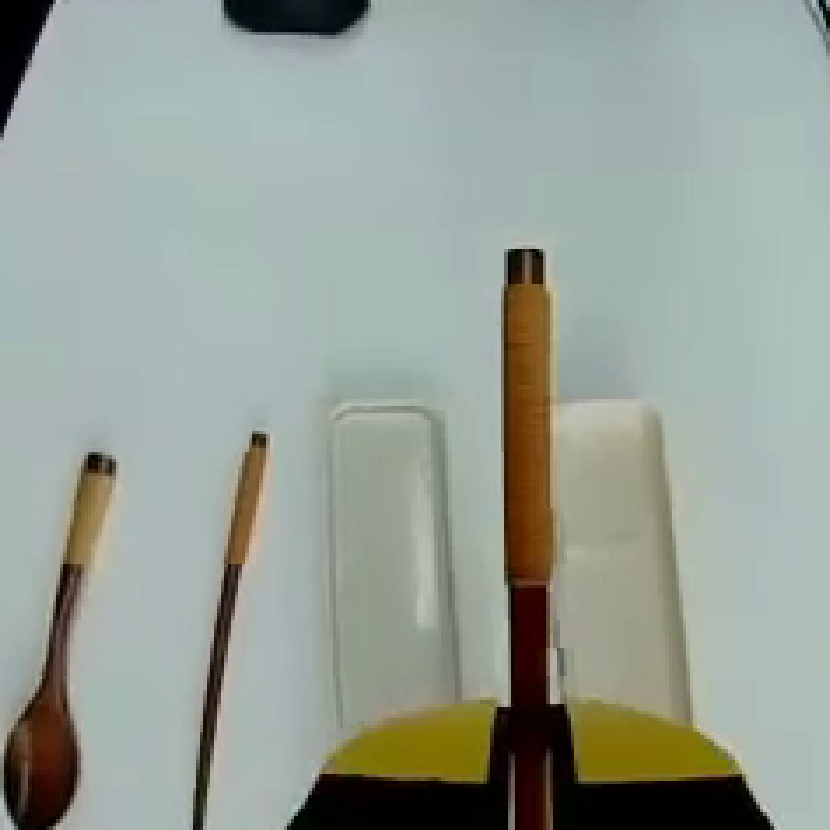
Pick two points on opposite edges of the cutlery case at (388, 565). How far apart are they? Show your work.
Actual span ≈ 5.2 cm
Edge pixels: (329, 570), (448, 561)
Span in pixels = √((448 - 329)² + (570 - 561)²) = 119 px
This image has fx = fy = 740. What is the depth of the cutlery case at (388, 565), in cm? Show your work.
Distance from the camera = focal length · actual span / span in pixels = 740 · 5.2 / 119 = 32.3 cm
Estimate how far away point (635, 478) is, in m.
0.32
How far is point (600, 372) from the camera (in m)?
0.35
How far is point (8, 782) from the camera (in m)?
0.24
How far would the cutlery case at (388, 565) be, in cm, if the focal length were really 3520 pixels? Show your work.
Distance from the camera = focal length · actual span / span in pixels = 3520 · 5.2 / 119 = 153.8 cm
